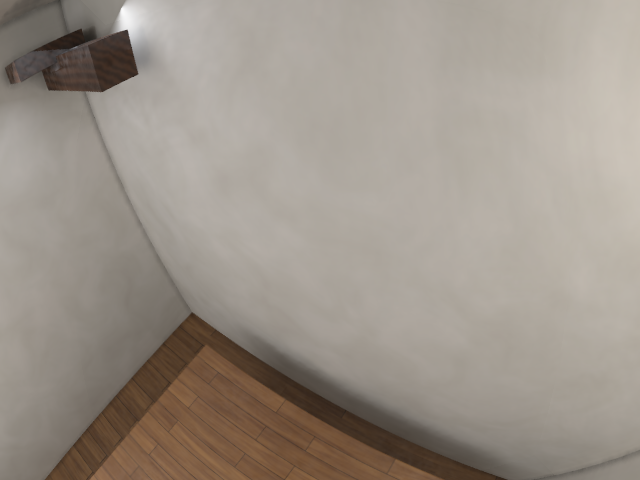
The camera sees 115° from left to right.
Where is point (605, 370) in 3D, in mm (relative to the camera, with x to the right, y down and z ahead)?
(893, 408, 649)

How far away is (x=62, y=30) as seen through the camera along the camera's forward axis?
102.8 centimetres

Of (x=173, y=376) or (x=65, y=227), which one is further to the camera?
(x=173, y=376)

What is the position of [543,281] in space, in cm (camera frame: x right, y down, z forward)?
(54.4, 10.1, 63.8)

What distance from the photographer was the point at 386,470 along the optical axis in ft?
4.388

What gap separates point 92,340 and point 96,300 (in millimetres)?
361

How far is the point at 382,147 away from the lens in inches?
26.70

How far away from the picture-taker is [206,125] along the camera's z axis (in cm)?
96.1

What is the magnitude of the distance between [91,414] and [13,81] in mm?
2675

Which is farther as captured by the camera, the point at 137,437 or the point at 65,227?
the point at 65,227

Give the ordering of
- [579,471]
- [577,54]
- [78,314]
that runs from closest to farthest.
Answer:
1. [577,54]
2. [579,471]
3. [78,314]

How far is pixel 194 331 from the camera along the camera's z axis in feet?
9.195

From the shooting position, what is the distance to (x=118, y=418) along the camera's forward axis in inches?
83.88

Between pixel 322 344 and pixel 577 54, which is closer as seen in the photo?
pixel 577 54

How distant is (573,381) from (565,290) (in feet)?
1.508

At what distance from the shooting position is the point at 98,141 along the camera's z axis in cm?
155.0

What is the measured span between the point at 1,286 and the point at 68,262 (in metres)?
0.509

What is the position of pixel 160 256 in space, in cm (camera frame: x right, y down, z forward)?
(-127.4, 13.2, 232.3)

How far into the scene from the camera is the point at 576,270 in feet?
1.849

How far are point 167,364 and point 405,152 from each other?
110.68 inches

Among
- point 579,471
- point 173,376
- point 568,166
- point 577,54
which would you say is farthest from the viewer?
point 173,376

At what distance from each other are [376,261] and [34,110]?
1.852 m

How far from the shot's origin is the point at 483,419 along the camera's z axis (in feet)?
4.052
